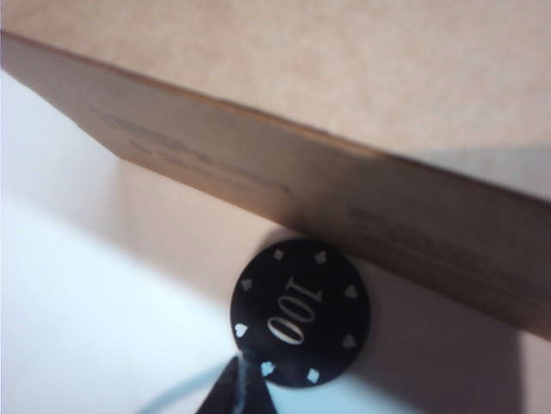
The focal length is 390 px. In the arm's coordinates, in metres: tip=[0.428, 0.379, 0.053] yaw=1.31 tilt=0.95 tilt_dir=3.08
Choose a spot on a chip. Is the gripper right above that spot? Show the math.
Chip: pixel (300, 312)
Going straight down, the gripper lands at: (252, 358)
Gap right in the picture ~ 0.012 m
Gap up in the picture ~ 0.012 m
Picture right, in the arm's axes = (cos(yaw), sin(yaw)) = (cos(1.31), sin(1.31)) = (0.258, 0.966)
Picture up, in the arm's axes = (-sin(yaw), cos(yaw)) = (-0.966, 0.258)
Move = gap right * picture right + gap up * picture up = 0.012 * (0.258, 0.966) + 0.012 * (-0.966, 0.258) = (-0.008, 0.015) m
Goal = tip + move = (0.428, 0.379) + (-0.008, 0.015) = (0.420, 0.394) m
Length of the move = sqrt((-0.008)**2 + 0.015**2) = 0.017 m
Lined up (within 0.02 m)? 0.017 < 0.02, so yes
